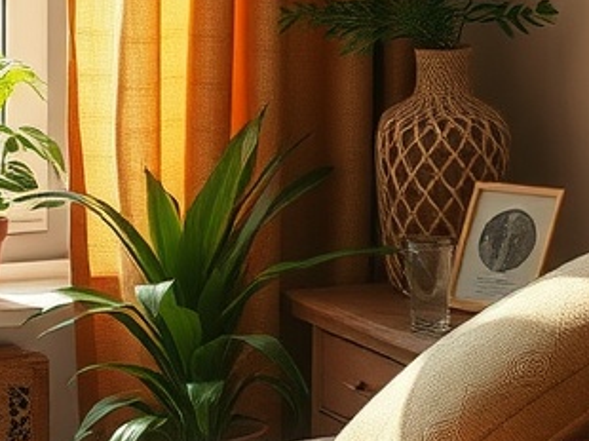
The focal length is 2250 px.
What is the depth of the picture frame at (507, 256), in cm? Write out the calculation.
Edges: (510, 184), (475, 313)
Physical size ≈ 21.9 cm
Size in pixels = √((510 − 475)² + (313 − 184)²) = 134 px
Distance = focal length × physical size ÷ size in pixels = 2250 × 21.9 ÷ 134 = 367.7 cm
